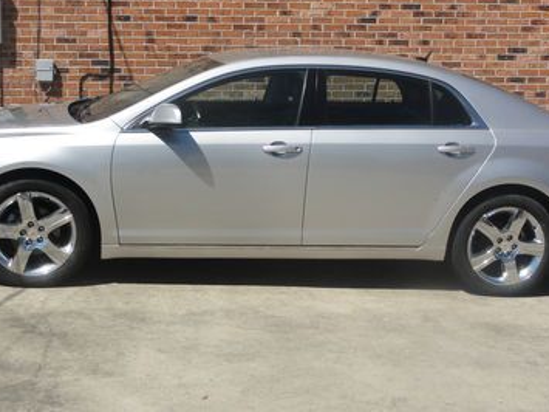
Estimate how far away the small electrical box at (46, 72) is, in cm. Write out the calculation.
Opposite edges: (45, 58), (45, 83)
True size ≈ 23.1 cm
Apparent size = 83 - 58 = 25 px
Focal length ≈ 890 px
Depth = focal length * true size / apparent size = 890 * 23.1 / 25 = 822.4 cm
